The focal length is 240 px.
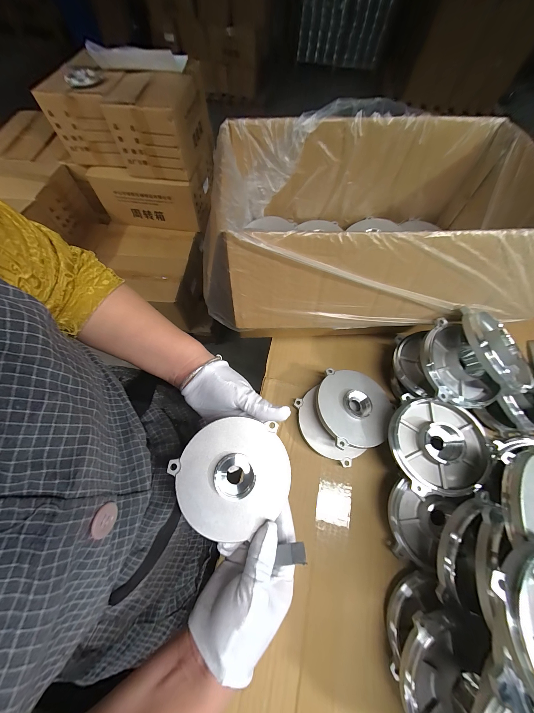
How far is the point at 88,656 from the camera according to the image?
0.24 meters

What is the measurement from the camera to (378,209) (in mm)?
481

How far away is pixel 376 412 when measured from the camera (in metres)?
0.34

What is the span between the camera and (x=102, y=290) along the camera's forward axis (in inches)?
10.14

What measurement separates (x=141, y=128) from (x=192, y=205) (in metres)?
0.27

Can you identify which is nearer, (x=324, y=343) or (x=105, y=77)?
(x=324, y=343)

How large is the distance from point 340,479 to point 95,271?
0.41 metres

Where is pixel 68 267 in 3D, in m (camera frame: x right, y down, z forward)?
(-0.196, -0.087, 0.233)

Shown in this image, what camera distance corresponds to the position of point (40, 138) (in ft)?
3.35

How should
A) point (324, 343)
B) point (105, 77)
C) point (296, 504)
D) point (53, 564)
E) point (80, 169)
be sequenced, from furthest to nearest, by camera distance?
point (80, 169) → point (105, 77) → point (324, 343) → point (296, 504) → point (53, 564)

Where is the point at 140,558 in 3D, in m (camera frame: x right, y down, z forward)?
(-0.124, 0.199, 0.234)

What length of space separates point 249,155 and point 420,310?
354 millimetres

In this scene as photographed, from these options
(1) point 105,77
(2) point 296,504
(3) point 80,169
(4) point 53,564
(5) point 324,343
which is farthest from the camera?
(3) point 80,169

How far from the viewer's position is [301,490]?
329mm

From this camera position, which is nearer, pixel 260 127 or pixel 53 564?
pixel 53 564

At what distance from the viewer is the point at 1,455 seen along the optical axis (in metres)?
0.12

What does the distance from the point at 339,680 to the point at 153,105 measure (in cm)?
126.5

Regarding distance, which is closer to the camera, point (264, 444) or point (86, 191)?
point (264, 444)

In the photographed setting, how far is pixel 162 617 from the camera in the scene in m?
0.27

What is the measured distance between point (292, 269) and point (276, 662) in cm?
44.1

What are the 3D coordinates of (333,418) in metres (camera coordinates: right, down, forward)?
(0.091, 0.085, 0.326)

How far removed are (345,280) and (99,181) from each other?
1.18 metres

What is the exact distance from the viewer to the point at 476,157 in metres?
0.41
